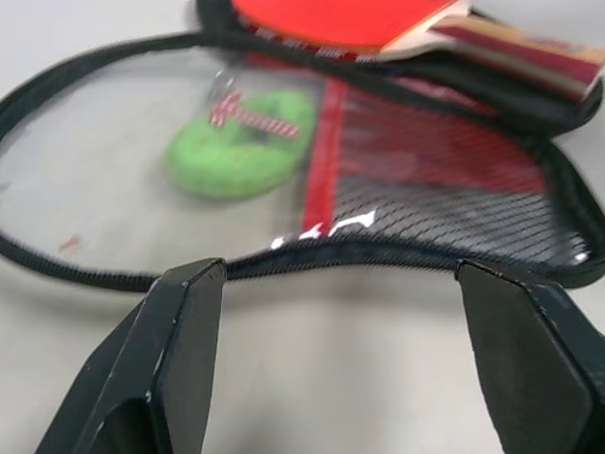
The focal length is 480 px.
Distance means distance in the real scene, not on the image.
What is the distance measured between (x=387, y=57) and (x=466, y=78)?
0.150 ft

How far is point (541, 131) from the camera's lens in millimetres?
233

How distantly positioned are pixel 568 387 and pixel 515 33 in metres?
0.25

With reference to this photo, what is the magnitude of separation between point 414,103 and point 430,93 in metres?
0.01

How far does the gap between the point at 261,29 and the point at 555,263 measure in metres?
0.21

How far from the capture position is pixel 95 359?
66 mm

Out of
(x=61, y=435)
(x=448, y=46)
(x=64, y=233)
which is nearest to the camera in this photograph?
(x=61, y=435)

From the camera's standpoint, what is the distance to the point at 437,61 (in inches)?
10.42

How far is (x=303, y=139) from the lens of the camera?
22.2 cm

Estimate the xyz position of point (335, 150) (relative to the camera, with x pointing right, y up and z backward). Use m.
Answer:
(0.015, 0.035, -0.216)

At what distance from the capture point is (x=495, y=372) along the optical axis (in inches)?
3.39

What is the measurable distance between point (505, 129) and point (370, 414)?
16.7 centimetres

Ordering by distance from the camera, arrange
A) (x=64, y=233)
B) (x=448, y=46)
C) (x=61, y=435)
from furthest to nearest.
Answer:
(x=448, y=46), (x=64, y=233), (x=61, y=435)

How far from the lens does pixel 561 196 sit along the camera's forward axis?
0.21 metres

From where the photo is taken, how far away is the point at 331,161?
0.21m

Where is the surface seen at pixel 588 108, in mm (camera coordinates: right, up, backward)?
(149, 62, -244)

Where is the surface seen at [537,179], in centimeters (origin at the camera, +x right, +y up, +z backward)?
(10.9, 2.2, -21.9)

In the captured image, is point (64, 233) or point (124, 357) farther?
point (64, 233)

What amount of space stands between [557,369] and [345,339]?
0.10 m

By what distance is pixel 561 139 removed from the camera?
262mm

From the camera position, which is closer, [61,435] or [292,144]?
[61,435]

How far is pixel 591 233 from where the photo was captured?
0.19m
